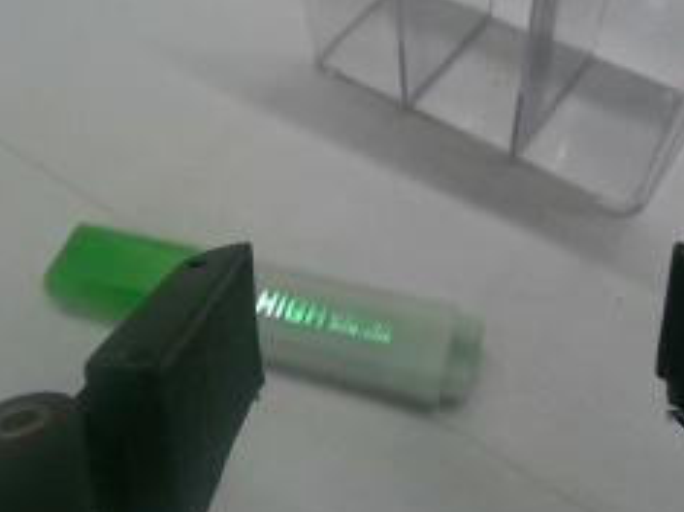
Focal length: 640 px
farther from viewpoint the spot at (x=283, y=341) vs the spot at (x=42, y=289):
the spot at (x=42, y=289)
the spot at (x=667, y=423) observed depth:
15.2 centimetres
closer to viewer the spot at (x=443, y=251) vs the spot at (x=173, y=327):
the spot at (x=173, y=327)
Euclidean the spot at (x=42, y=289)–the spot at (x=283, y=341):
8.2 centimetres
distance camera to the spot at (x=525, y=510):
14.7 centimetres
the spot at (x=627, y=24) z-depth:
14.4 centimetres
